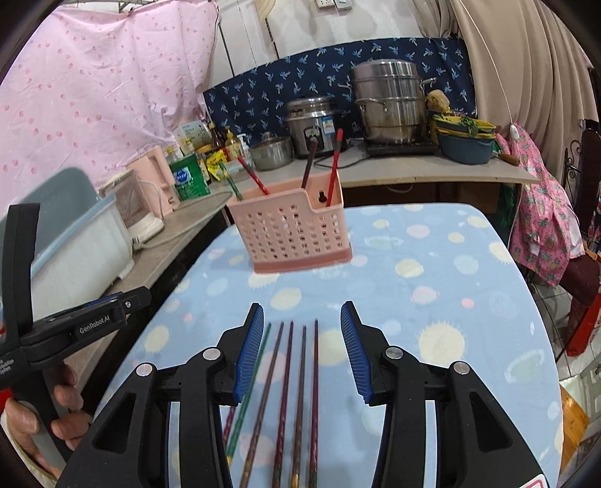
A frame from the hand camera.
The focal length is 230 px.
- 3D dist point <397, 107> to the pink perforated utensil basket at pixel <293, 235>: 624 mm
- true distance point <474, 222> to point <204, 265>: 619 mm
- the pink perforated utensil basket at pixel <293, 235> depth from viewpoint: 380 mm
- point <474, 222> distance from lens: 397 mm
- distance camera to point <445, 210>: 460 mm
- point <397, 107> depth beyond point <204, 265>: 114 mm
- point <286, 288> camera distance: 386 mm
- lens-to-point <295, 303> distance: 352 mm
